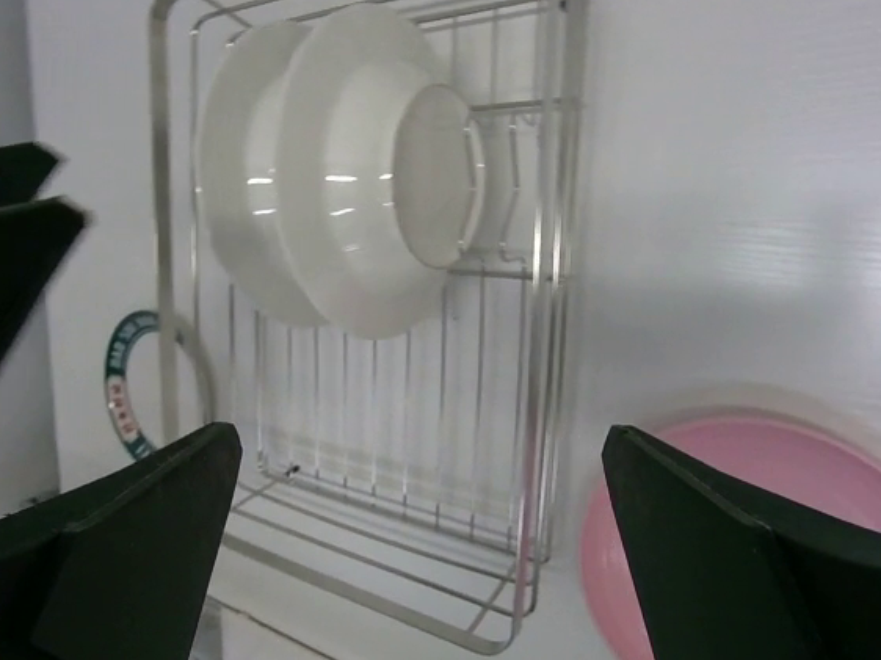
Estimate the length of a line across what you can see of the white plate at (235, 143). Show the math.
True span ≈ 14.8 cm
Edge pixels: (247, 33), (264, 312)
Span in pixels = √((264 - 247)² + (312 - 33)²) = 280 px
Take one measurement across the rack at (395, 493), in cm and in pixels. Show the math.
True span ≈ 30.8 cm
Edge pixels: (159, 308), (566, 308)
Span in pixels = 566 - 159 = 407 px
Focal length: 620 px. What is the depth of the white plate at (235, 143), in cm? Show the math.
Depth = focal length · true span / span in pixels = 620 · 14.8 / 280 = 32.8 cm
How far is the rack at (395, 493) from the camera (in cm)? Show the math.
Depth = focal length · true span / span in pixels = 620 · 30.8 / 407 = 46.9 cm
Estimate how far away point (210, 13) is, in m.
0.548
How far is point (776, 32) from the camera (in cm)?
32.9
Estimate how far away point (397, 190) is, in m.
0.305
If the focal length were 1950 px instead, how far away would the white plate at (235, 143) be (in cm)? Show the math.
Depth = focal length · true span / span in pixels = 1950 · 14.8 / 280 = 103.1 cm
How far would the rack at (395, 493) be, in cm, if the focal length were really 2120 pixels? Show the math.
Depth = focal length · true span / span in pixels = 2120 · 30.8 / 407 = 160.4 cm
